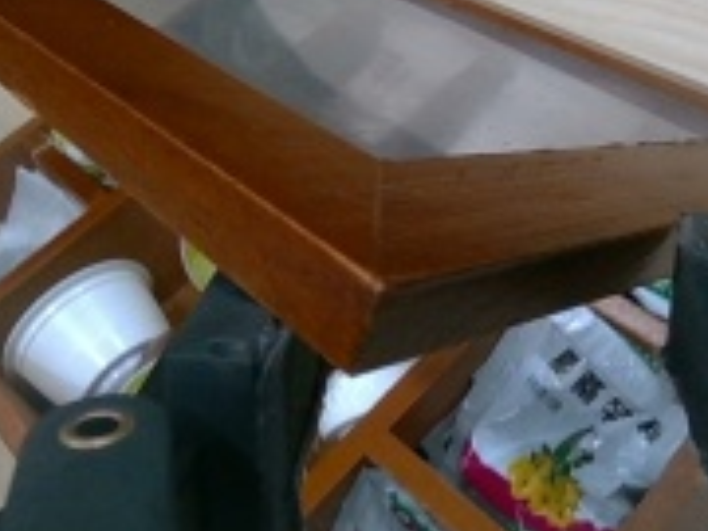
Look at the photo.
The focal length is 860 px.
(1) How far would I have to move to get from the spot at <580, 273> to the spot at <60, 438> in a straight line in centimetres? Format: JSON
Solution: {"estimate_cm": 5.1}
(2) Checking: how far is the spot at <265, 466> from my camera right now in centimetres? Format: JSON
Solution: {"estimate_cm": 7.3}
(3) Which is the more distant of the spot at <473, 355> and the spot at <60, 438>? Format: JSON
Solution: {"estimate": "spot at <473, 355>"}
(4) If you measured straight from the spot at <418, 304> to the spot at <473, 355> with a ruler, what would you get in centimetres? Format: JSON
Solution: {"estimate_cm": 15.0}
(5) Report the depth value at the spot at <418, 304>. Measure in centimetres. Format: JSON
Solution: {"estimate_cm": 7.0}
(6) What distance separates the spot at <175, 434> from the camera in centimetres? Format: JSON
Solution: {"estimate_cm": 7.2}
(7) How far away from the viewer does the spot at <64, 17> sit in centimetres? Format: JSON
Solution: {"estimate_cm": 11.2}
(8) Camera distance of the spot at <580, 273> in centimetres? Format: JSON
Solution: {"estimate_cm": 8.7}
